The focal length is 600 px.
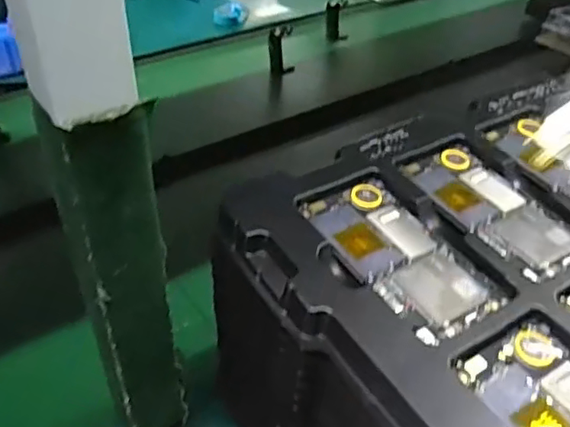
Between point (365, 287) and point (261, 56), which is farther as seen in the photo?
point (261, 56)

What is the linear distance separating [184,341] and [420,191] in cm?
31.1

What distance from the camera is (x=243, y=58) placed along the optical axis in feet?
3.15

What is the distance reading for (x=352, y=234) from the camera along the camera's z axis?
0.36 meters

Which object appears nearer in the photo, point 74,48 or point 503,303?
point 74,48

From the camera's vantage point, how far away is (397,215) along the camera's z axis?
0.38 m

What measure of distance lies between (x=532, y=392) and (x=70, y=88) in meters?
0.26

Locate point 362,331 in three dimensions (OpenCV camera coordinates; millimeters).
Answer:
(40, 60, 305)

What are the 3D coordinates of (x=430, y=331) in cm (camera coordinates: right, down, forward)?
(7.8, 6.3, 31.6)

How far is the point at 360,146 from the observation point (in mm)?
426

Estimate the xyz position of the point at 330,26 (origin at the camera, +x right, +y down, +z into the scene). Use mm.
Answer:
(87, -355, 1128)

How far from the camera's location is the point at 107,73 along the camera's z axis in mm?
272

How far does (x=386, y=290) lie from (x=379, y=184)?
0.09 m

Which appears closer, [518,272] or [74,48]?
[74,48]

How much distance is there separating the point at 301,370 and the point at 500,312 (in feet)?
0.39

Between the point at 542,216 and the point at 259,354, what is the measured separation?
21.0 cm

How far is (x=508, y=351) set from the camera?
0.31m

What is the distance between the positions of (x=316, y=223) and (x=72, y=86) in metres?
0.17

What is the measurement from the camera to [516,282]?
33.7 centimetres

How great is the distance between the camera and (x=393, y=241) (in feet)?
1.20

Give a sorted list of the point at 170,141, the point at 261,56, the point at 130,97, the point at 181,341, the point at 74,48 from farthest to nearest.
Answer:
the point at 261,56
the point at 170,141
the point at 181,341
the point at 130,97
the point at 74,48

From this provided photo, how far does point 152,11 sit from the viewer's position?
1408mm

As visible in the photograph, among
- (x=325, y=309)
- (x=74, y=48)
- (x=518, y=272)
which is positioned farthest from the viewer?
(x=518, y=272)
